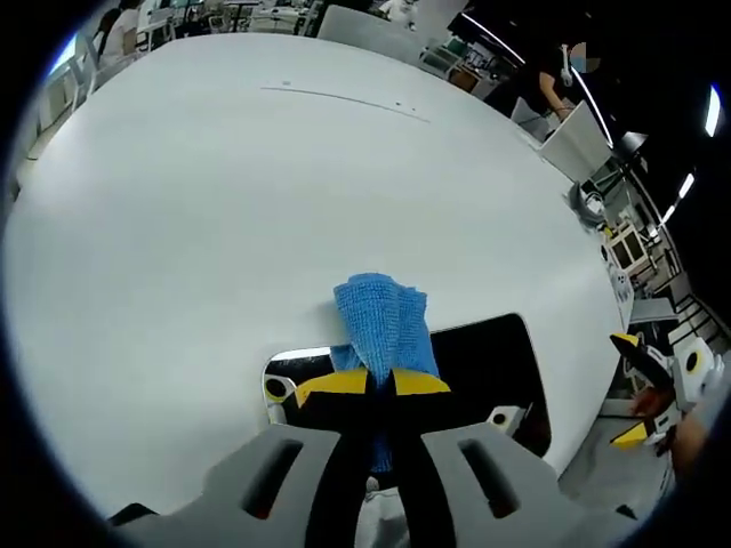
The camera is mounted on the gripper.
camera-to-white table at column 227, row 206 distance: 0.151 m.
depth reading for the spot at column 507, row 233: 0.285 m.
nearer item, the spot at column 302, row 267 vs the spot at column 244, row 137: The spot at column 302, row 267.
